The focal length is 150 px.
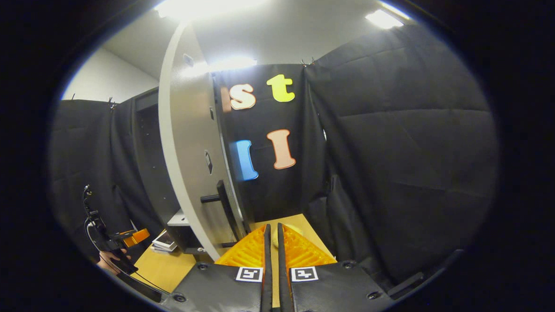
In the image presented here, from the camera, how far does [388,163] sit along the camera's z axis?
61.3cm

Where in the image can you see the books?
(163, 242)

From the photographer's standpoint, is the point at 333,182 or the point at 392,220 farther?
the point at 333,182

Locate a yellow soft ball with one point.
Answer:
[275, 237]

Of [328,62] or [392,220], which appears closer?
[392,220]

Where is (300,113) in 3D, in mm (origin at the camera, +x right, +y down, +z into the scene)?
(183, -384, 1125)

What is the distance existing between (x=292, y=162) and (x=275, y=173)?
15.6 cm

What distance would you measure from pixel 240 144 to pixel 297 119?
48.6 cm

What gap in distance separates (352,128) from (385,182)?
0.393 metres

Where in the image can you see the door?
(185, 149)

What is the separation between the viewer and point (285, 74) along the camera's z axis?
108.7cm

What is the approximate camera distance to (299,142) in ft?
3.714

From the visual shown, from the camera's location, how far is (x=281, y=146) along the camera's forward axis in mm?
1089

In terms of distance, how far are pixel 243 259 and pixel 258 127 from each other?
101.3 cm

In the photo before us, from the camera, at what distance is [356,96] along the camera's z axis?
714 mm

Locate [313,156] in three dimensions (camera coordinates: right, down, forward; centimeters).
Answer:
(27.4, 0.1, 111.5)

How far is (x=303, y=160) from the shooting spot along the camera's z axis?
3.772 ft

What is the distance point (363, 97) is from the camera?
0.677 metres

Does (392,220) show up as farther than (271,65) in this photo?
No

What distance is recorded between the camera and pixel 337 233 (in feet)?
3.213
